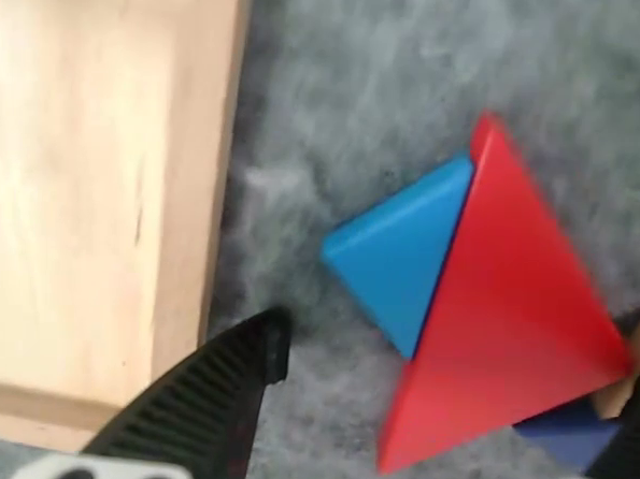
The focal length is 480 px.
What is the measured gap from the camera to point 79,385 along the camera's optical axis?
12.4cm

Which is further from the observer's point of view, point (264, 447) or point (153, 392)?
point (264, 447)

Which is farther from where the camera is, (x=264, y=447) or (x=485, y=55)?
(x=264, y=447)

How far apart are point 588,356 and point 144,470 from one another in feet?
0.295

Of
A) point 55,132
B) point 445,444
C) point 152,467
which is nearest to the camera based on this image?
point 152,467

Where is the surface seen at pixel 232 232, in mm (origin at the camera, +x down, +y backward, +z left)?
(-1, -103, 19)

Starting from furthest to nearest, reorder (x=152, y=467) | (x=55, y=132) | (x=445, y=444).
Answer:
(x=445, y=444)
(x=55, y=132)
(x=152, y=467)

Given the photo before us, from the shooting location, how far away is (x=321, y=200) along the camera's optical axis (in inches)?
3.91

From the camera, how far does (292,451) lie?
13.4 centimetres

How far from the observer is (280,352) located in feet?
0.359

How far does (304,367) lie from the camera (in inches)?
4.73

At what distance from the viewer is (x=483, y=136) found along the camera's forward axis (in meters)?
0.085

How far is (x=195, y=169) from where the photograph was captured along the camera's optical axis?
0.291 feet

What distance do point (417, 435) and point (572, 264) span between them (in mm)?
54

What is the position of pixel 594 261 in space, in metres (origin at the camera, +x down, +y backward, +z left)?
(0.005, -0.103, -0.058)

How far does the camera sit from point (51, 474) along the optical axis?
0.224 ft

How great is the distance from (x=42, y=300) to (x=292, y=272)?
2.27 inches

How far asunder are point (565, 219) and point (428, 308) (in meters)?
0.033

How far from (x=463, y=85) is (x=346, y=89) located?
2.1 centimetres

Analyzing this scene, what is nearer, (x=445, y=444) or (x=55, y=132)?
(x=55, y=132)

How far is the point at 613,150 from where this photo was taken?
92 mm

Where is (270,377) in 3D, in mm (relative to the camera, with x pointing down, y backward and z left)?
(31, -110, 11)

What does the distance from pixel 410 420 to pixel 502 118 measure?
0.232 feet
